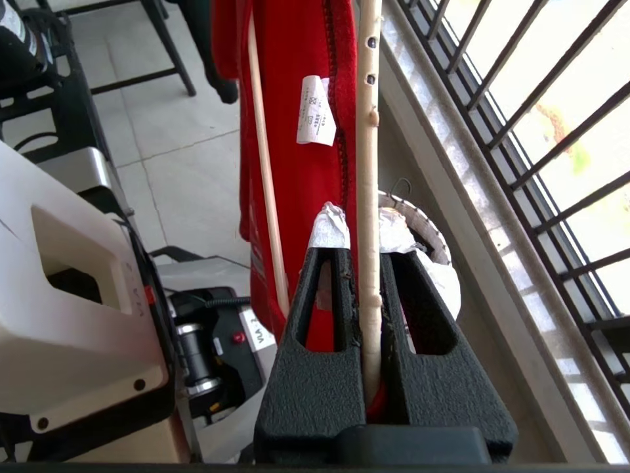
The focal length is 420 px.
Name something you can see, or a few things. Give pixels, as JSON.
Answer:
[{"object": "laundry basket", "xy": [447, 283]}, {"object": "wire", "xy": [409, 183]}]

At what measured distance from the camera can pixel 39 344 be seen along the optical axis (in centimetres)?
26.8

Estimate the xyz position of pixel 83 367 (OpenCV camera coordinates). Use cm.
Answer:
(-19.0, 10.7, 34.9)

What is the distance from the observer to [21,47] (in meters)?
0.521

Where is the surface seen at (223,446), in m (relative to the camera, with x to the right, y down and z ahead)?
(-0.173, 0.395, 0.800)

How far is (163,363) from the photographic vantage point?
1.504ft

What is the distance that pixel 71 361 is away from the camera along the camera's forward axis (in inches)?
12.69

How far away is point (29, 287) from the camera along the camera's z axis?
0.269m

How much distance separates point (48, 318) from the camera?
0.916ft

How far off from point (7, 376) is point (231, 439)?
1.973 ft

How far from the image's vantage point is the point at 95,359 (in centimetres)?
34.4

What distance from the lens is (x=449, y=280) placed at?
3.086 feet
